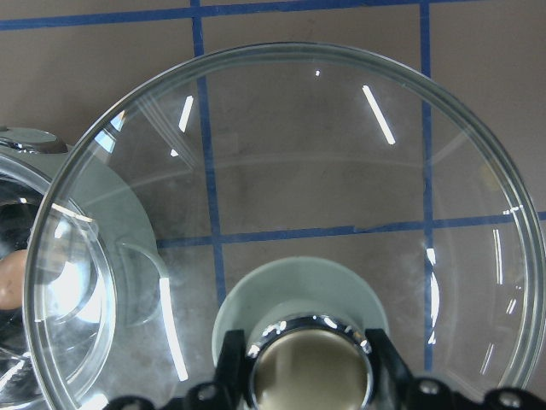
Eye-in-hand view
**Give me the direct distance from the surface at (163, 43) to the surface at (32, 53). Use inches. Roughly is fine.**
Around 5 inches.

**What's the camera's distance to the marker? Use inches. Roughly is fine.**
I don't see the marker anywhere in the frame.

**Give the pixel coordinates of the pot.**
(341, 171)

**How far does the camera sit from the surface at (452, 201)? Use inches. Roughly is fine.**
17 inches.

